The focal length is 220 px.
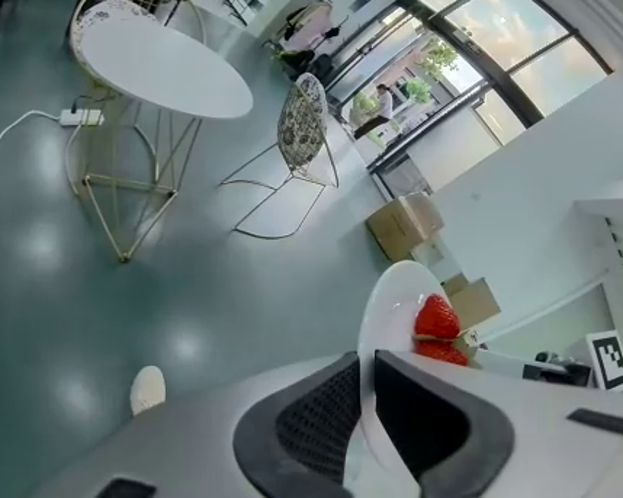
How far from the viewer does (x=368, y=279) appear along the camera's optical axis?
71.88 inches

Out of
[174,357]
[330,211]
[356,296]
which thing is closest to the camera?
[174,357]

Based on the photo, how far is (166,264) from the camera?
0.86 meters

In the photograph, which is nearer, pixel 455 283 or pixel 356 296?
pixel 356 296

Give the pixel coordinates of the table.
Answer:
(160, 61)

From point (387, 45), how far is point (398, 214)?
10.092 feet

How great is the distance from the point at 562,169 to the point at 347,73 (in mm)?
3536

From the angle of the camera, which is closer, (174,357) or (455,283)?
(174,357)

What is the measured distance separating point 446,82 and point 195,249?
4.20 meters

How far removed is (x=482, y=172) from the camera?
7.649ft

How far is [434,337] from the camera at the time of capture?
12.0cm

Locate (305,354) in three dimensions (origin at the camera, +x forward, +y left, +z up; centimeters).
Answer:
(106.7, 4.4, -53.3)

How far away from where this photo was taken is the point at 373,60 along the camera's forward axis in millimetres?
2936

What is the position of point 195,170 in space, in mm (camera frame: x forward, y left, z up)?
(1191, 667, 432)

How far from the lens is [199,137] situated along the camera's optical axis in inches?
52.49

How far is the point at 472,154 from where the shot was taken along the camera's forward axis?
2.56m

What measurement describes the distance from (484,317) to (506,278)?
0.66 m

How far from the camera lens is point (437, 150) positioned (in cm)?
290.3
